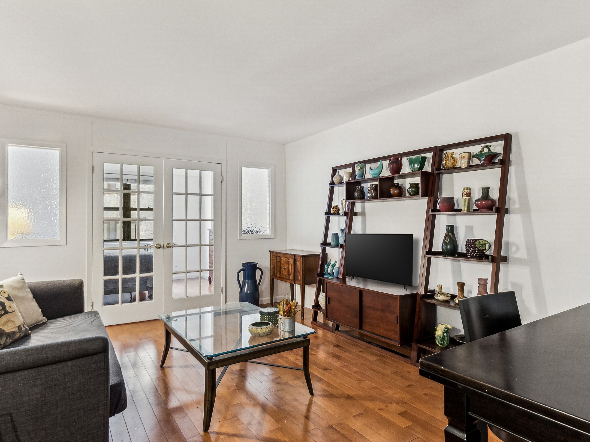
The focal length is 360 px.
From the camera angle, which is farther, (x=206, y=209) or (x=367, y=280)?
(x=206, y=209)

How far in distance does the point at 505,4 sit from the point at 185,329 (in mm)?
3034

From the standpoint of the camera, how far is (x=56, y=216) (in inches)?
170

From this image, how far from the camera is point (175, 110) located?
4.18 m

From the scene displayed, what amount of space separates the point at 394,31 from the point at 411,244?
6.44ft

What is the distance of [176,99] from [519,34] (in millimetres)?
3068

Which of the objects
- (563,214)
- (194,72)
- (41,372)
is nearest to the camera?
(41,372)

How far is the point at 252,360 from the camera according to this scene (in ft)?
11.2

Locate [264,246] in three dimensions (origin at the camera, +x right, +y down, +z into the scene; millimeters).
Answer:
(-449, 382, 5664)

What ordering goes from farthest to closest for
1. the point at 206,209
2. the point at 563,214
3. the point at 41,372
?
1. the point at 206,209
2. the point at 563,214
3. the point at 41,372

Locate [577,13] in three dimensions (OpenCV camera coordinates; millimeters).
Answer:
(1710, -1257, 2082)

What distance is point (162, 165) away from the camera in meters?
4.90

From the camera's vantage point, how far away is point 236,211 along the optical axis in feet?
17.8

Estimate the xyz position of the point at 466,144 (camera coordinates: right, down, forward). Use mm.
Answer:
(1478, -662, 3042)

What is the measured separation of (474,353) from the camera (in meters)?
1.15

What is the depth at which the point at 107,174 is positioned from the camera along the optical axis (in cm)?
457

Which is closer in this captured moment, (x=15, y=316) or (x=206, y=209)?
(x=15, y=316)

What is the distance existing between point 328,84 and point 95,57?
6.11ft

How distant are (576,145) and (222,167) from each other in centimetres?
418

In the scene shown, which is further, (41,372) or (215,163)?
(215,163)

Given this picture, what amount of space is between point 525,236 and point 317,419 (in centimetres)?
203

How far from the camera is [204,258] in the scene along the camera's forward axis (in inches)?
205

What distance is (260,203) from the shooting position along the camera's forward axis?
5689mm
